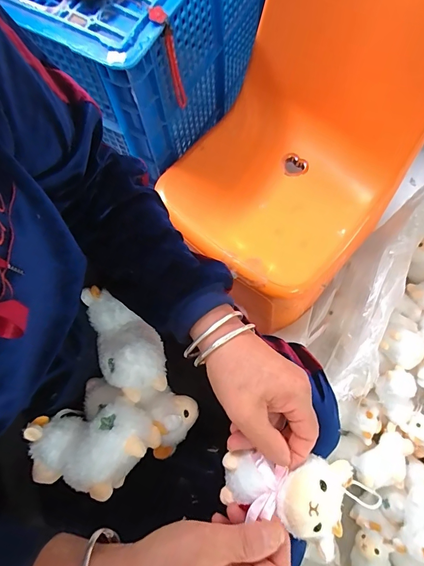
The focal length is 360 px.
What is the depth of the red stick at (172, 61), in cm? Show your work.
Edge pixels: (153, 6), (186, 105)
Real size ≈ 14.7 cm
Size in pixels = √((186 - 153)² + (105 - 6)²) = 104 px
Depth = focal length · real size / size in pixels = 360 · 14.7 / 104 = 50.9 cm
